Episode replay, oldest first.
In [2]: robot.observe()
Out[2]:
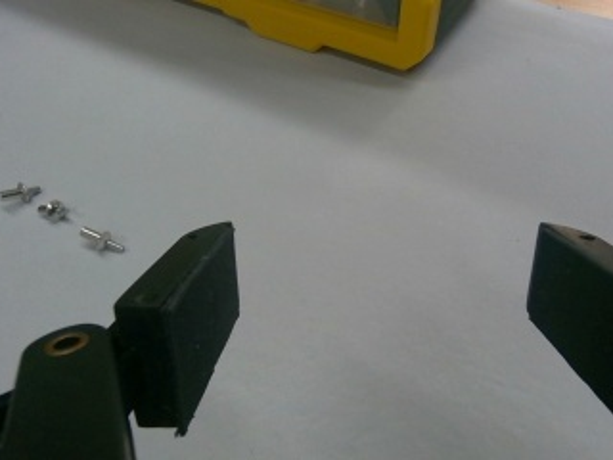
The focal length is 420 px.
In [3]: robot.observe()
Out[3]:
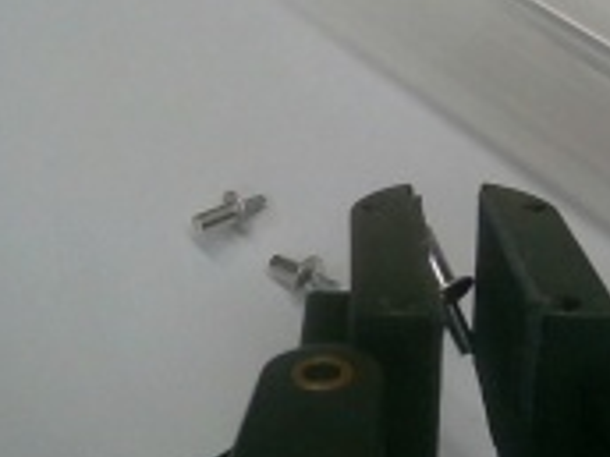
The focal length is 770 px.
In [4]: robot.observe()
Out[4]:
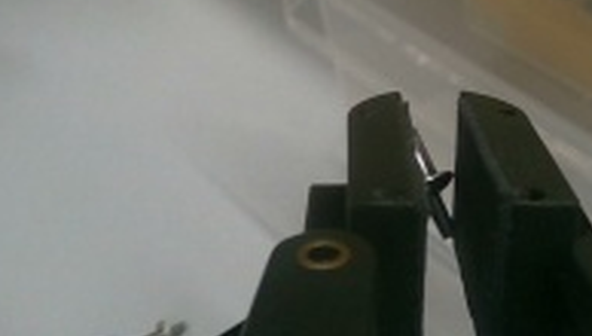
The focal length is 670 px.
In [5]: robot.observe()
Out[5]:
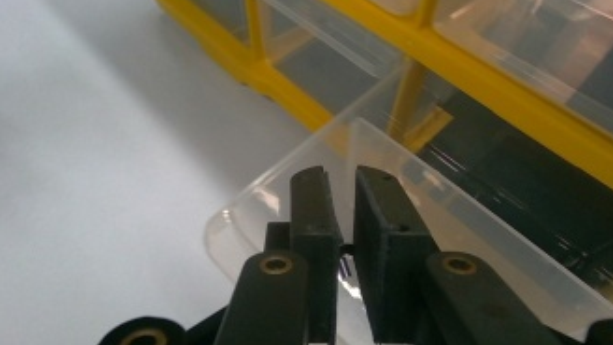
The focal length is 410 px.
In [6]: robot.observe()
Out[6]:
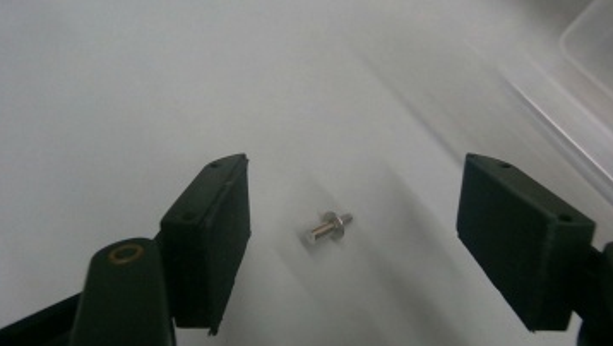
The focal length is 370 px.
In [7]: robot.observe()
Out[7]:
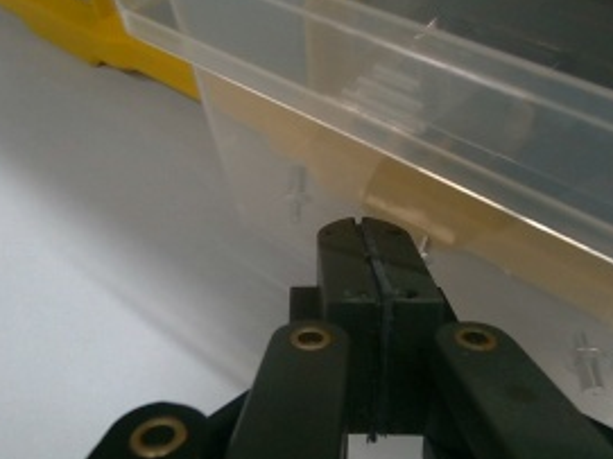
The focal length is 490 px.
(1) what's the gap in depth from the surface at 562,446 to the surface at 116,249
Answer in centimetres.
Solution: 12.7
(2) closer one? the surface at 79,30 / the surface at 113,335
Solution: surface at 113,335
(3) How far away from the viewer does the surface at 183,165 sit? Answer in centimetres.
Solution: 20.1
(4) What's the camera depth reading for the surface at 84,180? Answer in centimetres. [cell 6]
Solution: 12.7
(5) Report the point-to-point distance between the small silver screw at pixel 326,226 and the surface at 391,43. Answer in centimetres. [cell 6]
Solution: 7.8
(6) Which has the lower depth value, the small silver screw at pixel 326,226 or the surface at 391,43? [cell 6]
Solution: small silver screw at pixel 326,226
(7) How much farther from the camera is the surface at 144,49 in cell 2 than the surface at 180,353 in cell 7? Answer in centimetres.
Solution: 14.4
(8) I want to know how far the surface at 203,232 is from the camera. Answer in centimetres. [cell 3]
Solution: 16.8
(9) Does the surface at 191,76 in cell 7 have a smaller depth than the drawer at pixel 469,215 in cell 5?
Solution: No
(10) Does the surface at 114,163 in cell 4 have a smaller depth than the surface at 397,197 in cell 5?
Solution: No
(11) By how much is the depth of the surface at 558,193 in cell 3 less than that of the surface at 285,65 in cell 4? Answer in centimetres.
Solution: 12.8
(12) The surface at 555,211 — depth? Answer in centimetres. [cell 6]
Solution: 6.8
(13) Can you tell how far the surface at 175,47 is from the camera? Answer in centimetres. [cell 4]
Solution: 30.5
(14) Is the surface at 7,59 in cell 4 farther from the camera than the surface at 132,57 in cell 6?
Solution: Yes
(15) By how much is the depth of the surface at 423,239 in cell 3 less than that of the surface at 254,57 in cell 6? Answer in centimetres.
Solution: 5.1
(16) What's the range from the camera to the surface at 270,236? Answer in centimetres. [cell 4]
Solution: 24.5
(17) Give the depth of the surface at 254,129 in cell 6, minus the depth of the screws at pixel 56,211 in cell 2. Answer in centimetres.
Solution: -7.2
